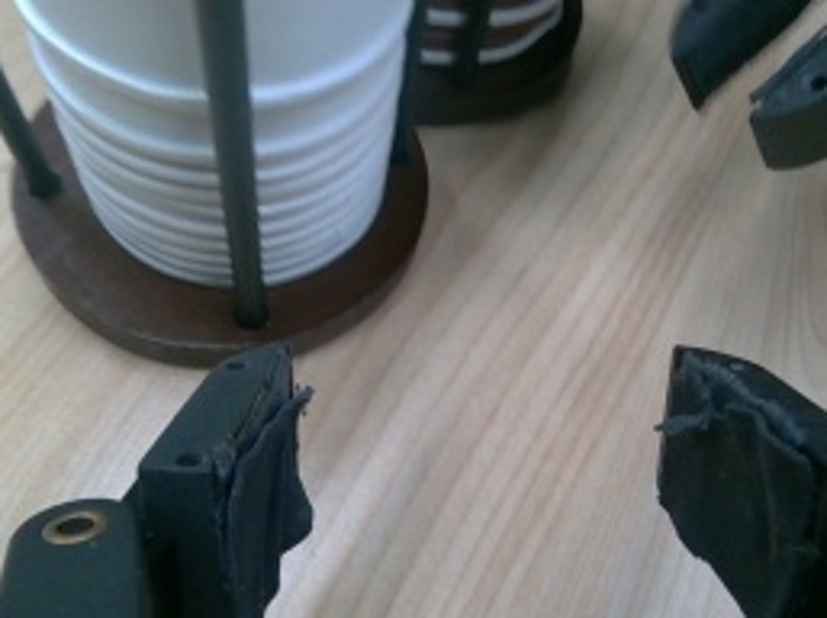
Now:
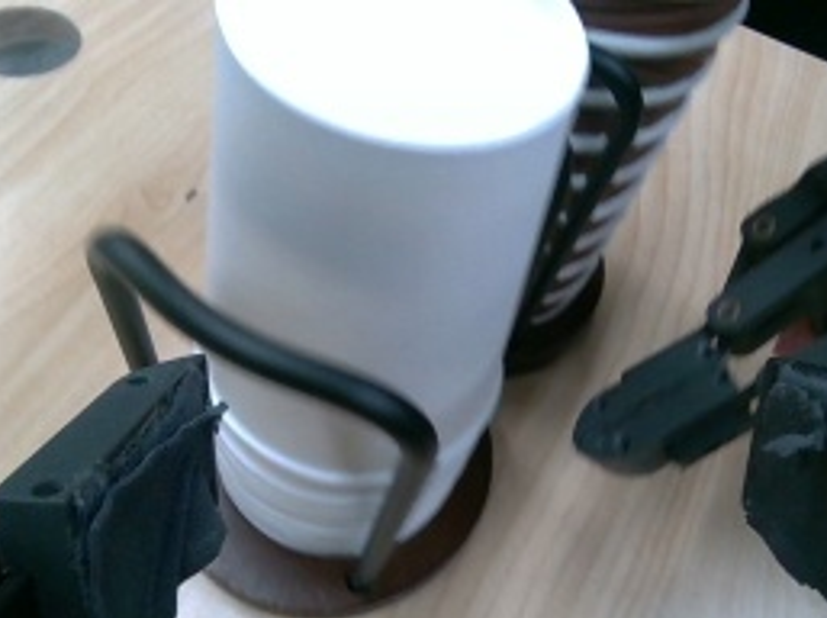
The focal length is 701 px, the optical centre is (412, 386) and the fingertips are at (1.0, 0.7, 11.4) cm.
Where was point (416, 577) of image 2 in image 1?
[323, 317]
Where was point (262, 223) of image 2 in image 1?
out of view
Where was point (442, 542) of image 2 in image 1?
[360, 281]
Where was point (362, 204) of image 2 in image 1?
out of view
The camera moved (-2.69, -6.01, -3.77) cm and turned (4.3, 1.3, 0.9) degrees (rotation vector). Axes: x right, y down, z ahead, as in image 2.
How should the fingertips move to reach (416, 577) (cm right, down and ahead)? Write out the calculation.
Match in image 1: (323, 317)
Lens distortion: small
With the camera's turn undone = (323, 317) rotated by (-4.3, -1.3, -0.9) degrees = (307, 371)
Disparity in y = 371 - 577 = -206 px
Pixels from centre = 371 - 386 = -15 px
Depth = (focal length · move down - pixels from centre · move ahead) / disparity = (701 · (-6.01) - (-15) · (-3.77)) / (-206) = (-4213.01 - 56.55) / (-206) = -4269.56 / (-206) = 20.7 cm
Right of the camera = (x - centre x) · depth / focal length = (416 - 412) · 20.7 / 701 = 0.1 cm
Down from the camera = (y - centre y) · depth / focal length = (577 - 386) · 20.7 / 701 = 5.6 cm
Offset = (right, down, depth) - fingertips = (0.1, 5.6, 20.7) - (1.0, 0.7, 11.4) = (-0.9, 4.9, 9.3) cm
Is that point where the fingertips would close? no
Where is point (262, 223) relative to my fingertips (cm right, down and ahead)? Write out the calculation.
Match in image 1: out of view, so can't triangulate
Depth by eye ≈ 11.7 cm
Right of the camera = (x - centre x) · depth / focal length = (262 - 412) · 11.7 / 701 = -2.5 cm
Down from the camera = (y - centre y) · depth / focal length = (223 - 386) · 11.7 / 701 = -2.7 cm
Offset = (right, down, depth) - fingertips = (-2.5, -2.7, 11.7) - (1.0, 0.7, 11.4) = (-3.5, -3.4, 0.3) cm
Is that point where the fingertips would close? no
